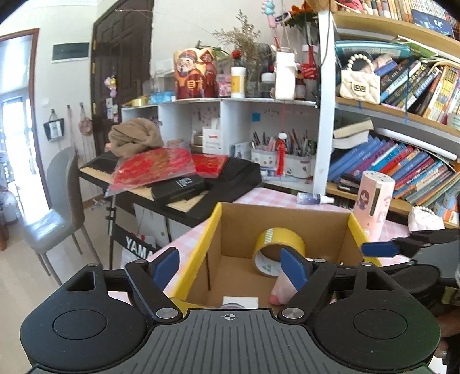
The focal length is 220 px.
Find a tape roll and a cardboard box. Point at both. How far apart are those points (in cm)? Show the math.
Tape roll: pixel (270, 242), depth ≈ 32.7 cm
Cardboard box: pixel (221, 268), depth ≈ 37.7 cm
Difference across the image ≈ 9.9 cm
Depth difference = 37.7 − 32.7 = 5.0 cm
Straight-line distance = √(difference across the image² + depth difference²) = √(9.9² + 5.0²) = 11.1 cm
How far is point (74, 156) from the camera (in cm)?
99.7
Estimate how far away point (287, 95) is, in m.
0.54
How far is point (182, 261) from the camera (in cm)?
39.3
